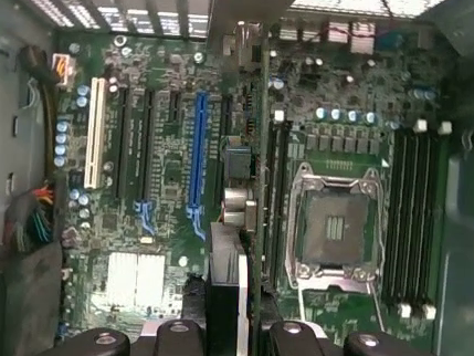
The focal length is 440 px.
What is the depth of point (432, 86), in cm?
35.6
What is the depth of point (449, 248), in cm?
34.9
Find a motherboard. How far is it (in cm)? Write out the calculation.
Position in the image: (161, 148)
Edge pixels: (66, 177), (437, 188)
Size in pixels = √((437 - 66)² + (188 - 177)²) = 371 px
Physical size ≈ 30.1 cm
Distance from the camera = focal length × physical size / size in pixels = 440 × 30.1 / 371 = 35.7 cm
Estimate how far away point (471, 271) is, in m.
0.320
